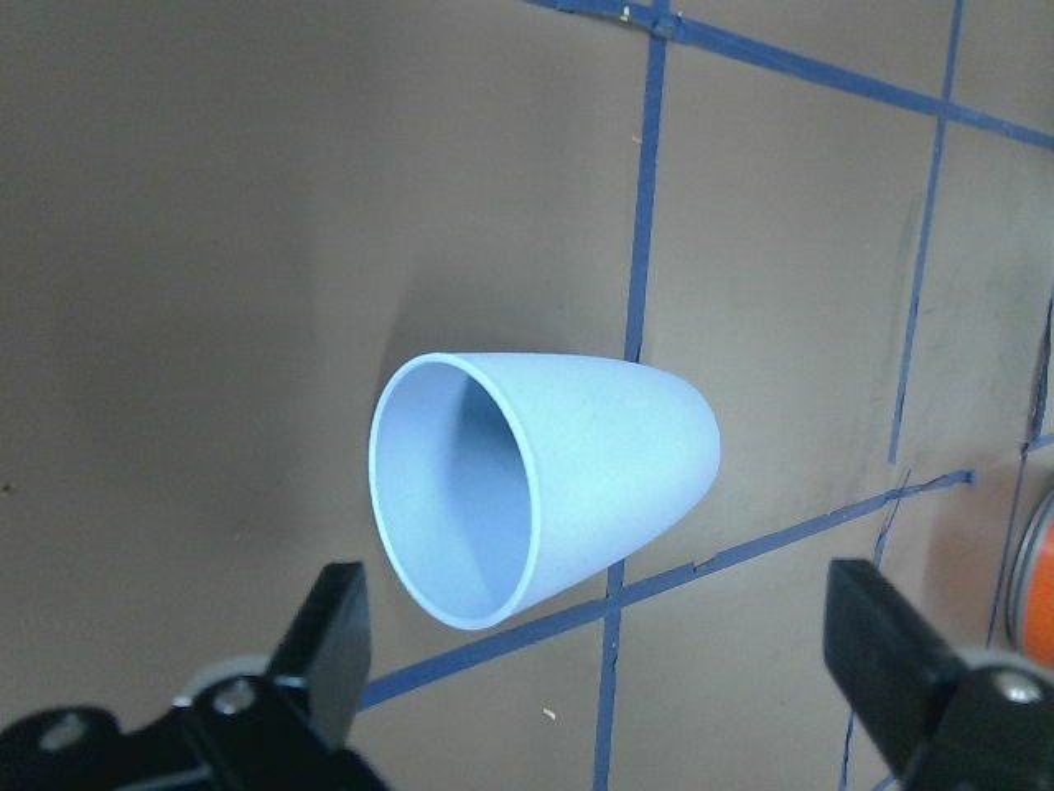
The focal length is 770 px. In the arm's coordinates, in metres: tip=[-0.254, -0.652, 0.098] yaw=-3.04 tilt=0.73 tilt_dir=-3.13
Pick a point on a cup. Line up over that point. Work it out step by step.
Cup: pixel (595, 470)
Going straight down, the gripper lands at: (347, 448)
Gap right in the picture: about 0.036 m
Gap up in the picture: about 0.004 m
Picture right, in the arm's axes = (cos(yaw), sin(yaw)) = (cos(-3.04), sin(-3.04)) = (-0.995, -0.101)
Picture up, in the arm's axes = (-sin(yaw), cos(yaw)) = (0.101, -0.995)
Move = gap right * picture right + gap up * picture up = 0.036 * (-0.995, -0.101) + 0.004 * (0.101, -0.995) = (-0.035, -0.008) m
New position = tip + move = (-0.254, -0.652) + (-0.035, -0.008) = (-0.289, -0.660) m
Distance to move = sqrt((-0.035)^2 + (-0.008)^2) = 0.036 m
Lined up already (within 0.02 m)? 0.036 >= 0.02, so no
